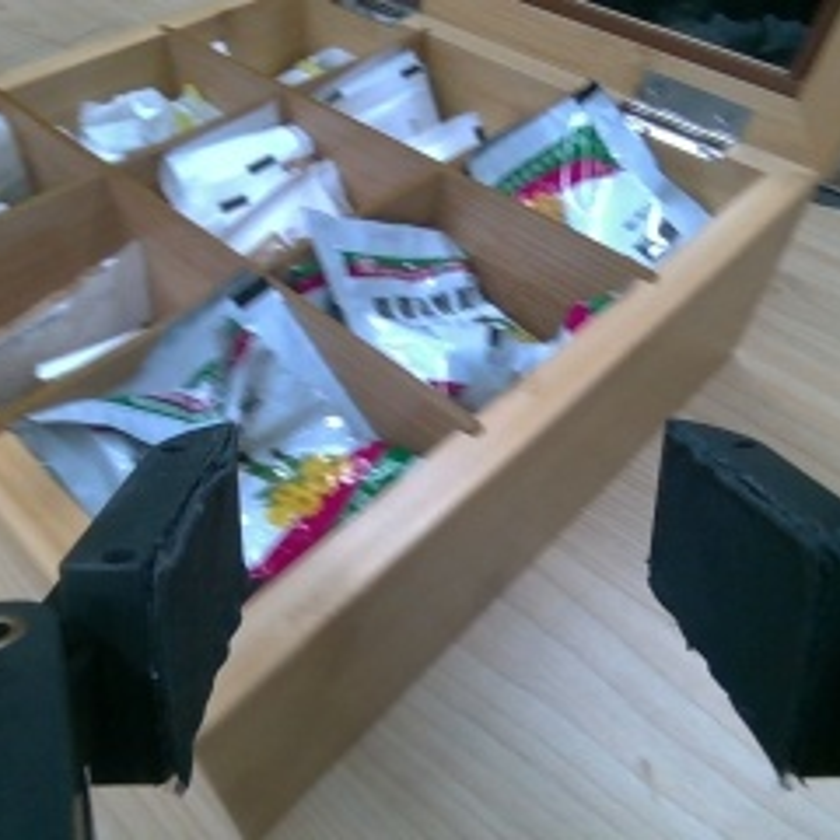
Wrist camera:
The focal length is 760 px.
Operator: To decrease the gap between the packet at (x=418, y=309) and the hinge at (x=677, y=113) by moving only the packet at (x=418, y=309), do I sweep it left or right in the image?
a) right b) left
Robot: a
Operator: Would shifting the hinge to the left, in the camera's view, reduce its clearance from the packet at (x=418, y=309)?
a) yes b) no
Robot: a
